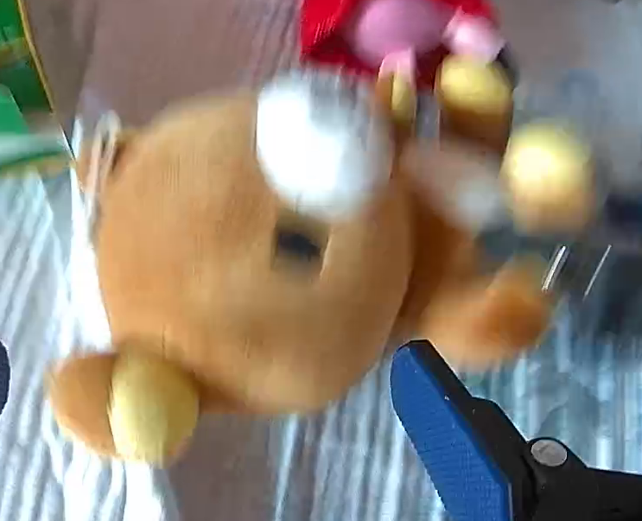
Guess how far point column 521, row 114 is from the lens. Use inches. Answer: 13
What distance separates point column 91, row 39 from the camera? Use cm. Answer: 25
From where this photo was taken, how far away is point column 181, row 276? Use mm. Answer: 142
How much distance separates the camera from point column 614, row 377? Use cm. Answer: 27
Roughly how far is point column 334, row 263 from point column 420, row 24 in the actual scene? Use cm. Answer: 17
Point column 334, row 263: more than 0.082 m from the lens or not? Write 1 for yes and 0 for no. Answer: 1
